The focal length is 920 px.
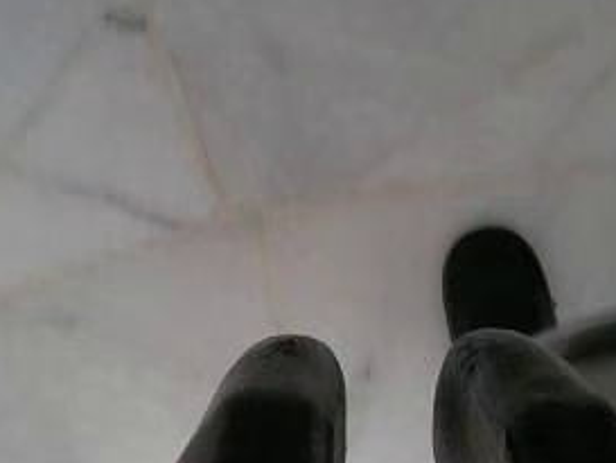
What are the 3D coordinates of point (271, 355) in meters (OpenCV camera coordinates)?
(-0.003, 0.012, 0.085)

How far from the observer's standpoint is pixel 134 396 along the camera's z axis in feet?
2.245

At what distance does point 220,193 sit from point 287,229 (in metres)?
0.057

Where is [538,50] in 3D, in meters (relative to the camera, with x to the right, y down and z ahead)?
(0.163, -0.127, 0.649)

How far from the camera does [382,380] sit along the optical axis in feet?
2.157

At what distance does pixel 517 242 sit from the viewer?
0.645 metres

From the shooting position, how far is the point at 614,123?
2.102ft

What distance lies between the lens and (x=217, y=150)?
678 mm

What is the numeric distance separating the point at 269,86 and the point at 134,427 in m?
0.275

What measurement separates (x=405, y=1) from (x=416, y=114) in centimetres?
8.1

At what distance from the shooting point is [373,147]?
0.663 meters

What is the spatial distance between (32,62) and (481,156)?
1.125 feet

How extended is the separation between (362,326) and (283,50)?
0.684 ft

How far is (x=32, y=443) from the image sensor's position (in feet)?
2.278

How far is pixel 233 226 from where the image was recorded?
676mm

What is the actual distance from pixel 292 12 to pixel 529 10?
16.9 cm

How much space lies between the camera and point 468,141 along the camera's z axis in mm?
654

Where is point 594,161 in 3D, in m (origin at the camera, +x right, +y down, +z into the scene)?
(0.202, -0.049, 0.641)
